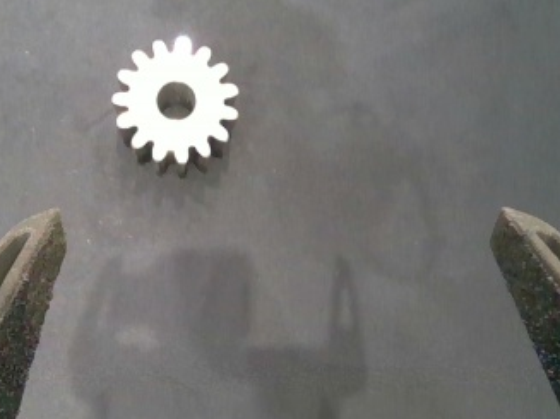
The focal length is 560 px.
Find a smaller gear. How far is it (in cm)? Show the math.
Pixel: (202, 115)
Edge pixels: (143, 161), (206, 46)
Apparent size = sqrt((206 - 143)**2 + (161 - 46)**2) = 131 px
Real size ~ 5.5 cm
Distance = focal length * real size / apparent size = 560 * 5.5 / 131 = 23.5 cm
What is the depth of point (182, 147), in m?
0.22
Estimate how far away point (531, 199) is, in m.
0.27
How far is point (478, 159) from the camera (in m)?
0.26
